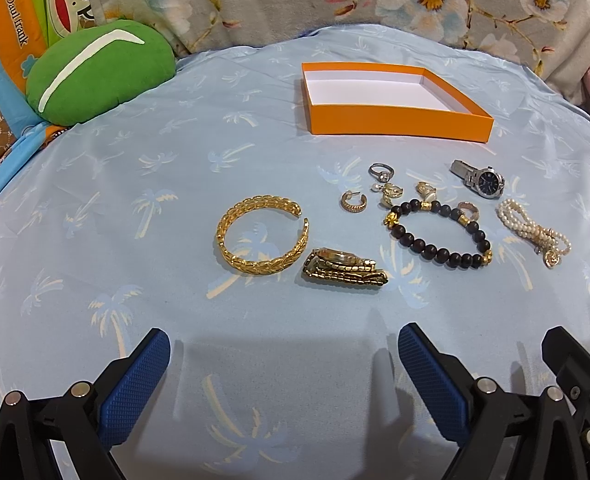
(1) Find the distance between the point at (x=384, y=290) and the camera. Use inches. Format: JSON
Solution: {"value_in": 5.6}
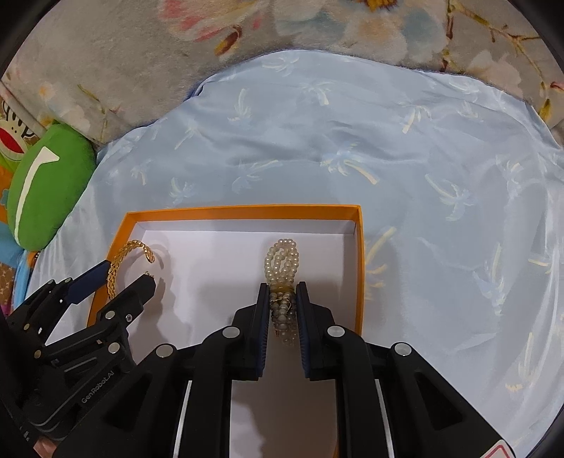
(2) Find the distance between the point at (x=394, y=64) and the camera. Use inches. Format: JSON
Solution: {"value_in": 7.2}
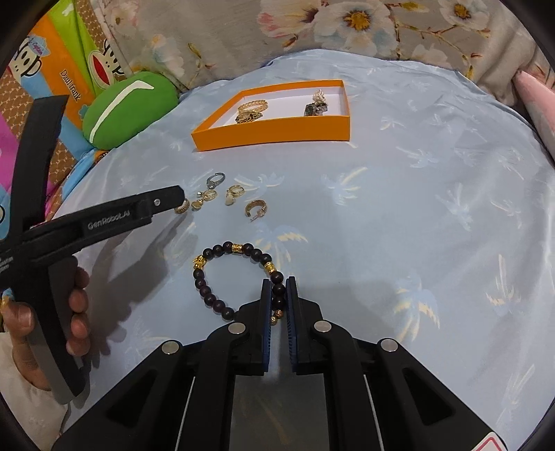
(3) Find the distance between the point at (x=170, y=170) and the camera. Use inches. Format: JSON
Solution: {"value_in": 10.4}
